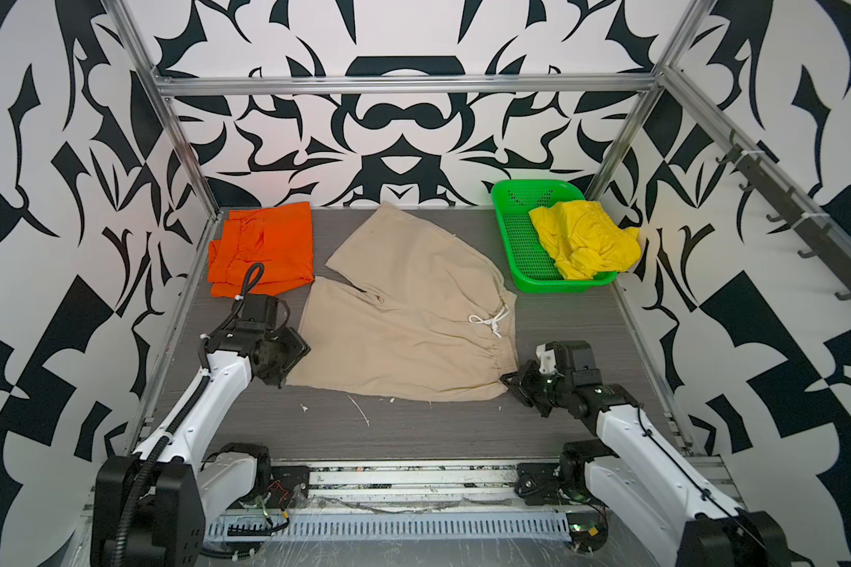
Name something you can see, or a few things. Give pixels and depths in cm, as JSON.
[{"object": "yellow shorts", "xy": [584, 242], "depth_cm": 100.5}]
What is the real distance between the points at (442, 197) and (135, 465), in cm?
103.6
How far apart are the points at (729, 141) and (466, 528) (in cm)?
84.3
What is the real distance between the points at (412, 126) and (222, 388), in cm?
80.9
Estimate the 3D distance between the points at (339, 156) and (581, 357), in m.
0.82
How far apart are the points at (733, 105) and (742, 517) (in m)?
0.73
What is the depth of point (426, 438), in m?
0.81
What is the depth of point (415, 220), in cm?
123.0
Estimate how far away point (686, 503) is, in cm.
44.8
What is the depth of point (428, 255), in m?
1.12
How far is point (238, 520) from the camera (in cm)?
72.3
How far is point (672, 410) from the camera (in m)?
0.90
